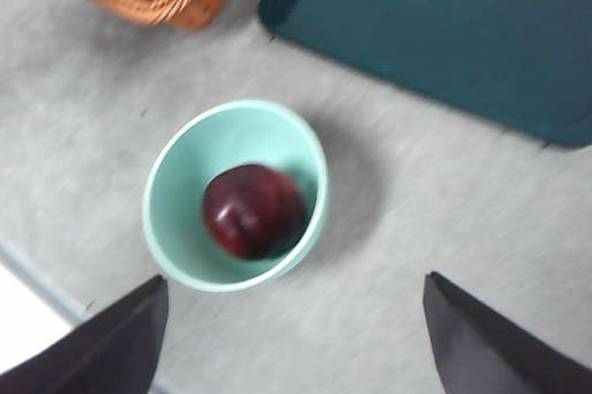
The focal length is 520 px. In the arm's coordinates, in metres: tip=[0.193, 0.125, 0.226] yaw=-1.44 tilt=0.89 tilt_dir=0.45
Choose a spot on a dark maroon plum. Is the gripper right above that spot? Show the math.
Dark maroon plum: at (253, 202)
Spot straight below the gripper: (425, 369)
Gap right in the image ~ -0.080 m
Gap up in the image ~ 0.087 m
Image right, in the arm's axes = (cos(yaw), sin(yaw)) = (cos(-1.44), sin(-1.44)) = (0.130, -0.991)
Image up, in the arm's axes = (-sin(yaw), cos(yaw)) = (0.991, 0.130)
Move = gap right * image right + gap up * image up = -0.080 * (0.130, -0.991) + 0.087 * (0.991, 0.130) = (0.076, 0.091) m
Goal = tip + move = (0.193, 0.125) + (0.076, 0.091) = (0.269, 0.216) m
Length of the move = sqrt(0.076**2 + 0.091**2) = 0.119 m
Lined up (within 0.02 m)? 0.119 >= 0.02, so no
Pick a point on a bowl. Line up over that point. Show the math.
Bowl: at (240, 132)
Spot straight below the gripper: (425, 369)
Gap right in the image ~ -0.102 m
Gap up in the image ~ 0.150 m
Image right, in the arm's axes = (cos(yaw), sin(yaw)) = (cos(-1.44), sin(-1.44)) = (0.130, -0.991)
Image up, in the arm's axes = (-sin(yaw), cos(yaw)) = (0.991, 0.130)
Move = gap right * image right + gap up * image up = -0.102 * (0.130, -0.991) + 0.150 * (0.991, 0.130) = (0.135, 0.121) m
Goal = tip + move = (0.193, 0.125) + (0.135, 0.121) = (0.328, 0.246) m
Length of the move = sqrt(0.135**2 + 0.121**2) = 0.181 m
Lined up before moving (within 0.02 m)? 0.181 >= 0.02, so no
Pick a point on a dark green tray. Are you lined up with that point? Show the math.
Dark green tray: at (510, 15)
Spot straight below the gripper: (425, 369)
Gap right in the image ~ 0.080 m
Gap up in the image ~ 0.217 m
Image right, in the arm's axes = (cos(yaw), sin(yaw)) = (cos(-1.44), sin(-1.44)) = (0.130, -0.991)
Image up, in the arm's axes = (-sin(yaw), cos(yaw)) = (0.991, 0.130)
Move = gap right * image right + gap up * image up = 0.080 * (0.130, -0.991) + 0.217 * (0.991, 0.130) = (0.225, -0.051) m
Goal = tip + move = (0.193, 0.125) + (0.225, -0.051) = (0.418, 0.074) m
Length of the move = sqrt(0.225**2 + (-0.051)**2) = 0.231 m
Lined up (within 0.02 m)? 0.231 >= 0.02, so no
